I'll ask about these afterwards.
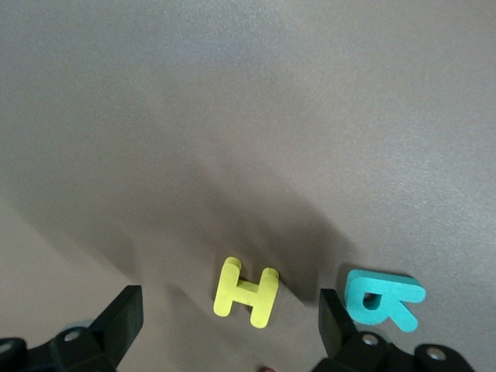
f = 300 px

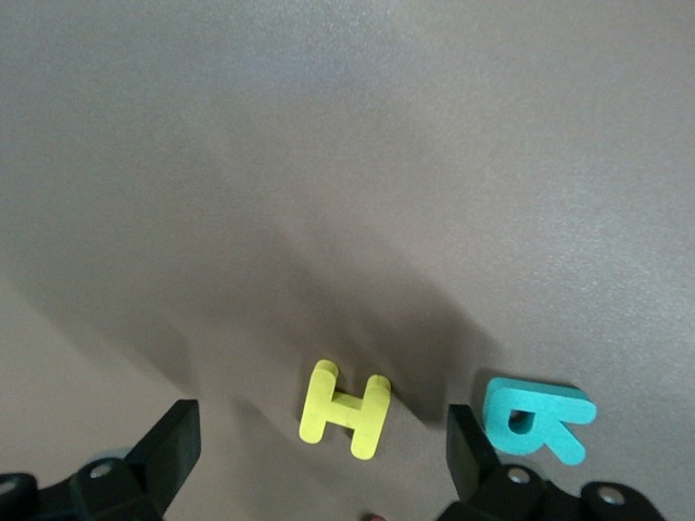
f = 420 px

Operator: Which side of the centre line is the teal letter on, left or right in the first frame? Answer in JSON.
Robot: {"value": "right"}
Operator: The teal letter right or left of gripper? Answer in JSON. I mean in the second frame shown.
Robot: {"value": "right"}
